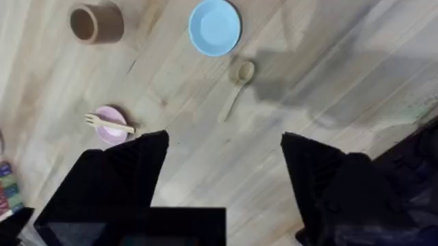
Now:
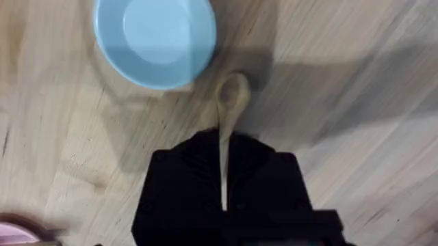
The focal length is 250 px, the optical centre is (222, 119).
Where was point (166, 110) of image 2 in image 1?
[208, 68]
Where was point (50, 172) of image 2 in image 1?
[144, 87]
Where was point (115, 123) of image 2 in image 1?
[183, 69]
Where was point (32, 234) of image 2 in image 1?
[124, 120]
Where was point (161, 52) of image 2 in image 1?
[213, 38]
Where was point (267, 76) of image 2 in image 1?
[261, 62]
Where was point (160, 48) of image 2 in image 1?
[214, 36]
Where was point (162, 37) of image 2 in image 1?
[216, 31]
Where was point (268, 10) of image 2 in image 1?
[267, 29]
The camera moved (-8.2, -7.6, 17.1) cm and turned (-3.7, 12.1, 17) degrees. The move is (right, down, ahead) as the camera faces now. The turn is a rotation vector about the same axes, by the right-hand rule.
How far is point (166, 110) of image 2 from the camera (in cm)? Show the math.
In image 1: (208, 68)
Lens distortion: small
Corrected for the turn = (208, 68) rotated by (3.7, -12.1, -17) degrees = (136, 63)
Disparity in y = 63 - 110 = -47 px
Pixels from centre = 63 - 119 = -56 px
Depth = (focal length × move down - pixels from centre × move ahead) / disparity = (250 × (-7.6) - (-56) × 17.1) / (-47) = (-1900 - (-957.6)) / (-47) = -942.4 / (-47) = 20.1 cm
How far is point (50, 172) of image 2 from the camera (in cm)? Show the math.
In image 1: (144, 87)
Lens distortion: small
Corrected for the turn = (144, 87) rotated by (3.7, -12.1, -17) degrees = (71, 102)
Disparity in y = 102 - 172 = -70 px
Pixels from centre = 102 - 119 = -17 px
Depth = (focal length × move down - pixels from centre × move ahead) / disparity = (250 × (-7.6) - (-17) × 17.1) / (-70) = (-1900 - (-290.7)) / (-70) = -1609.3 / (-70) = 23.0 cm
